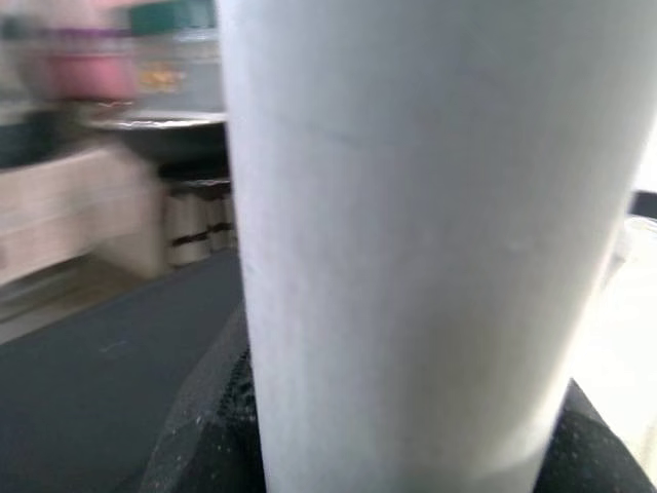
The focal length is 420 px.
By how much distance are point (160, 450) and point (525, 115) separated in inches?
2.50

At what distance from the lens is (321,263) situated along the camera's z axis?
0.178ft

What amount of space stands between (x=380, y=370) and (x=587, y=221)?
0.033m

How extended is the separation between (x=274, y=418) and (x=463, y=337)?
3.0 cm

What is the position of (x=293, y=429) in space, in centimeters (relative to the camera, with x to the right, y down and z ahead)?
(-0.5, 2.7, 6.1)

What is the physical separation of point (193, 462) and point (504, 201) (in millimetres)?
52

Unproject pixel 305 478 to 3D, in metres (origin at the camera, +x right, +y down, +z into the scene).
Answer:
(-0.003, 0.035, 0.061)

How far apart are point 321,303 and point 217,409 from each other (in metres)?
0.022

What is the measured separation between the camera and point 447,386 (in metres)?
0.058

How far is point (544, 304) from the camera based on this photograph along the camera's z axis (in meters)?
0.054

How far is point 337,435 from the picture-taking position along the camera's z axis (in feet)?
0.199

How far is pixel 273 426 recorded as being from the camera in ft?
0.201

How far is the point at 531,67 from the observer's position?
0.042m

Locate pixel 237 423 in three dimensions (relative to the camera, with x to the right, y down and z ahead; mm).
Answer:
(-13, 27, 62)

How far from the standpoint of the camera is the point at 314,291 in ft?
0.184

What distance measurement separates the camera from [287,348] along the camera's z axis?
6.0cm

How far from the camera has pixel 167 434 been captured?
6.0cm

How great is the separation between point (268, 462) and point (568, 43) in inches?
2.63
